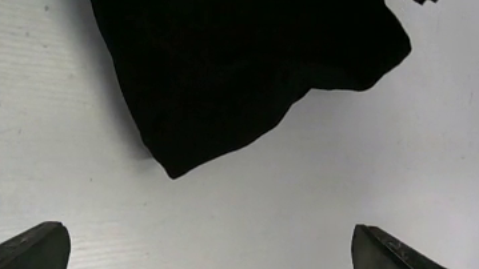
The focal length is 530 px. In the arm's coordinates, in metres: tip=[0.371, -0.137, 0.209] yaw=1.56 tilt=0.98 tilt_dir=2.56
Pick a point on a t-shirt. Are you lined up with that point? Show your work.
T-shirt: at (222, 0)
Where the gripper would land if lowered vertically: (9, 179)
Offset right in the image ≈ 0.133 m
Offset up in the image ≈ 0.112 m
Image right, in the arm's axes = (cos(yaw), sin(yaw)) = (cos(1.56), sin(1.56)) = (0.011, 1.000)
Image up, in the arm's axes = (-sin(yaw), cos(yaw)) = (-1.000, 0.011)
Move = offset right × image right + offset up × image up = 0.133 × (0.011, 1.000) + 0.112 × (-1.000, 0.011) = (-0.111, 0.134) m
Target = tip + move = (0.371, -0.137) + (-0.111, 0.134) = (0.260, -0.003) m
Length of the move = √((-0.111)² + 0.134²) = 0.174 m
Lined up (within 0.02 m)? 0.174 ≥ 0.02, so no
